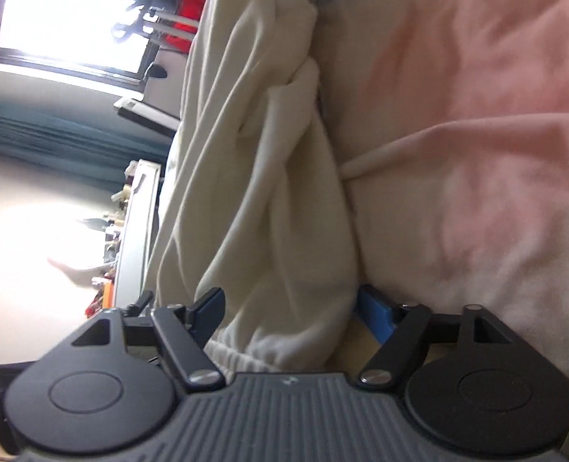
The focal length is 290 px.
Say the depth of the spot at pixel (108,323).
approx. 7.8 centimeters

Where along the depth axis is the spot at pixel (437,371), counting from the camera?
approx. 5.4 centimeters

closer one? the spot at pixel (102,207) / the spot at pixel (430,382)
the spot at pixel (430,382)

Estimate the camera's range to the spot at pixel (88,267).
approx. 151.0 centimeters

